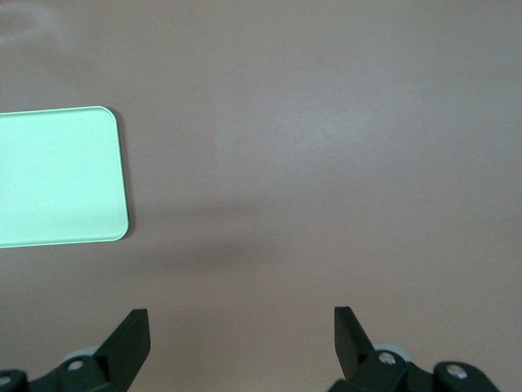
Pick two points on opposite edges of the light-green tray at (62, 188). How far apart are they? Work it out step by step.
Actual span ≈ 26.6 cm
Opposite edges: (56, 109), (64, 242)
Apparent span = √((64 - 56)² + (242 - 109)²) = 133 px
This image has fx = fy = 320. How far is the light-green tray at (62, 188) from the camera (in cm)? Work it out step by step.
Distance from the camera = focal length × actual span / apparent span = 320 × 26.6 / 133 = 64.0 cm
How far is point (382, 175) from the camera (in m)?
0.619
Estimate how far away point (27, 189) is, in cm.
62.8
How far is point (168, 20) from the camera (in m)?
0.592
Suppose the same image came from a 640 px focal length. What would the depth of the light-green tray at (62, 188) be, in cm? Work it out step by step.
Distance from the camera = focal length × actual span / apparent span = 640 × 26.6 / 133 = 128.0 cm
